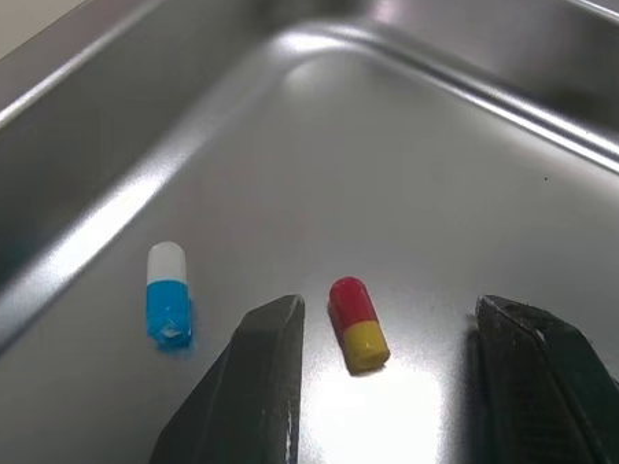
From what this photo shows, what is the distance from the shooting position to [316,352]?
102 millimetres

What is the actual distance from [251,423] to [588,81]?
0.111 meters

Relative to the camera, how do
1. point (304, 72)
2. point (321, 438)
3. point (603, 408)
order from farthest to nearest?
point (304, 72) → point (321, 438) → point (603, 408)

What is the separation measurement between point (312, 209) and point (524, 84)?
0.063 m

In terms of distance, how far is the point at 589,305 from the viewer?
0.346ft

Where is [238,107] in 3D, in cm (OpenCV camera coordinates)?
(-1.7, -3.0, 13.5)

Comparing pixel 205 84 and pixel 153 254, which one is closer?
pixel 153 254

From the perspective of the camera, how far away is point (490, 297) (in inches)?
3.96

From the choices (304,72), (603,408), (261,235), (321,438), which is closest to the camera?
(603,408)

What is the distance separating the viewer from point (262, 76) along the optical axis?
5.51 inches

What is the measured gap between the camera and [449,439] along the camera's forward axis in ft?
0.302

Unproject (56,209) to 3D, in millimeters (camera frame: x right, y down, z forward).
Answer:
(-50, -4, 110)

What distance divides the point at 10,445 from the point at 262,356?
5.2cm

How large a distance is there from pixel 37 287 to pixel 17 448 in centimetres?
3.0

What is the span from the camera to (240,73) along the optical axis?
0.451 ft

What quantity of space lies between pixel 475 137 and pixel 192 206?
0.069m

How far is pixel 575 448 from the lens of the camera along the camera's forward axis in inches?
2.34

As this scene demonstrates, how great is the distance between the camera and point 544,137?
0.130 metres

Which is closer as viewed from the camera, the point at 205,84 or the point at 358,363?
the point at 358,363

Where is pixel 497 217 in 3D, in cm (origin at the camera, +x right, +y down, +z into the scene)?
(4.2, -0.3, 11.7)

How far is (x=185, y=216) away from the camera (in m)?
0.118

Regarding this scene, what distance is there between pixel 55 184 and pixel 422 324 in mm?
77

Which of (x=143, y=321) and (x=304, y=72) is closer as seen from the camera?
(x=143, y=321)
